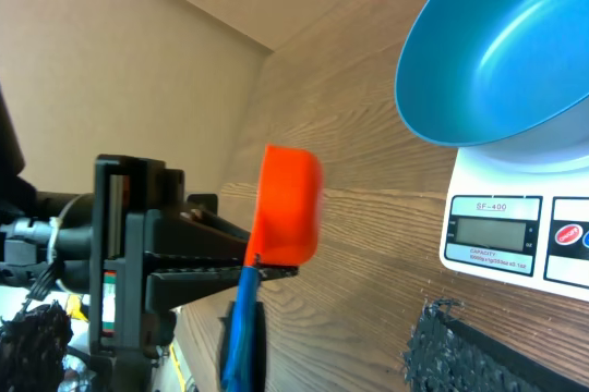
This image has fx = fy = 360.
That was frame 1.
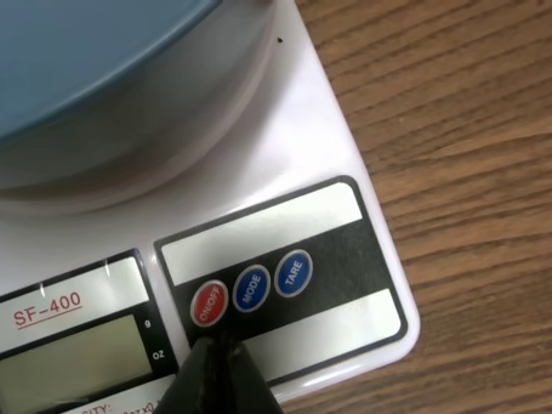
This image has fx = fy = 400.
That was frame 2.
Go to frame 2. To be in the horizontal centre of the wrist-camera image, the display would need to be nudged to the right.
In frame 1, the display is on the right.
